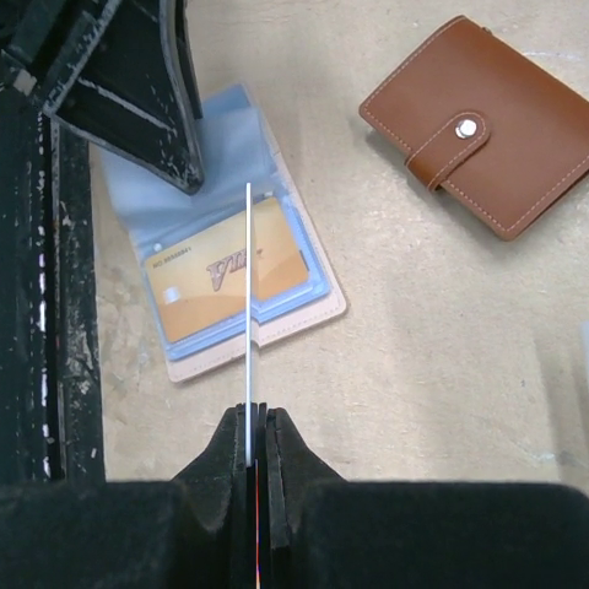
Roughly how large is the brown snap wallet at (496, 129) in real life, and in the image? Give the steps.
Physical size ≈ 10.3 cm
Edge pixels: (415, 52), (562, 193)
Size in the image = √((562 - 415)² + (193 - 52)²) = 204 px
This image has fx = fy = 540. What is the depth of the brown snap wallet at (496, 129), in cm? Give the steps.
Distance = focal length × physical size / size in the image = 540 × 10.3 / 204 = 27.3 cm
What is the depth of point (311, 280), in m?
0.280
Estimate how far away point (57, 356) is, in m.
0.328
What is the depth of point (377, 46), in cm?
30.3
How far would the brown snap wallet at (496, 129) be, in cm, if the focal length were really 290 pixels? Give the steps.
Distance = focal length × physical size / size in the image = 290 × 10.3 / 204 = 14.6 cm
